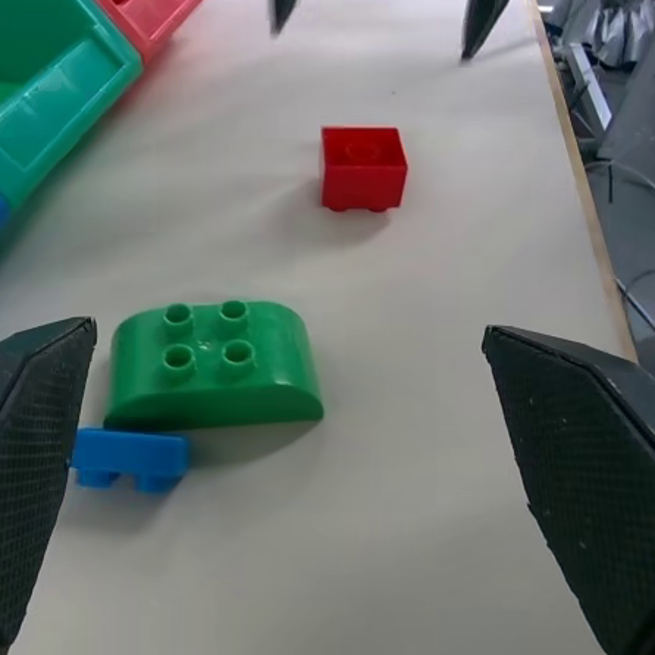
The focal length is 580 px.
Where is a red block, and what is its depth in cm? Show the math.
Position in the image: (364, 166)
Endpoints: (323, 168), (407, 168)
Size in the image = 407 - 323 = 84 px
Actual size ≈ 3.1 cm
Distance = focal length · actual size / size in the image = 580 · 3.1 / 84 = 21.4 cm
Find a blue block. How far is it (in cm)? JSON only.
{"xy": [107, 456], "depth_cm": 14.4}
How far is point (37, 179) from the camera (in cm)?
21.5
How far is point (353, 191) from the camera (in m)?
0.223
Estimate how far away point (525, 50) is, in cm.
32.9
